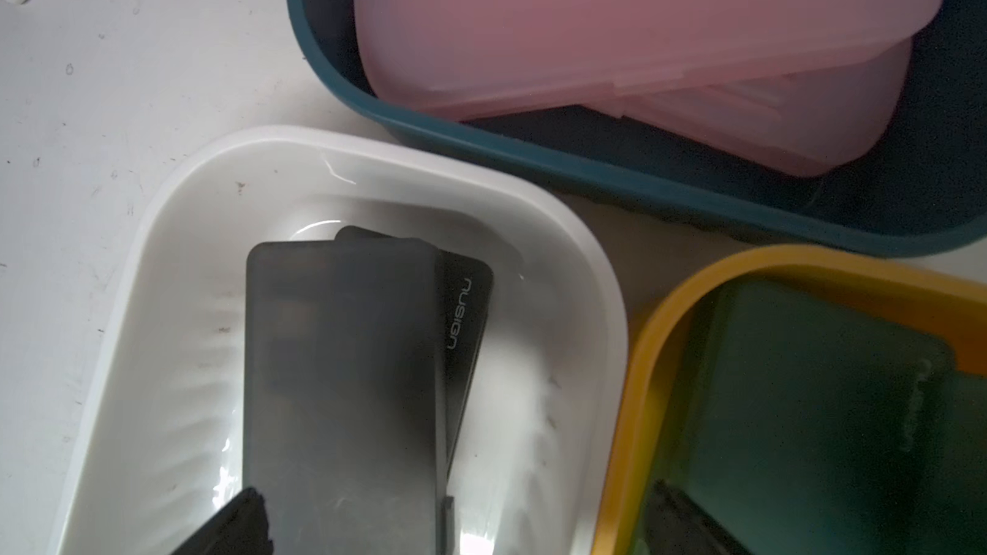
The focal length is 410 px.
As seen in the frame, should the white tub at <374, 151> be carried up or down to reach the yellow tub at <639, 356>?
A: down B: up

A

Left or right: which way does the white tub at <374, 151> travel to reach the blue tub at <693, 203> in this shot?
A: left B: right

B

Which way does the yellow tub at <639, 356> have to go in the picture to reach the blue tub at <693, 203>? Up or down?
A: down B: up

B

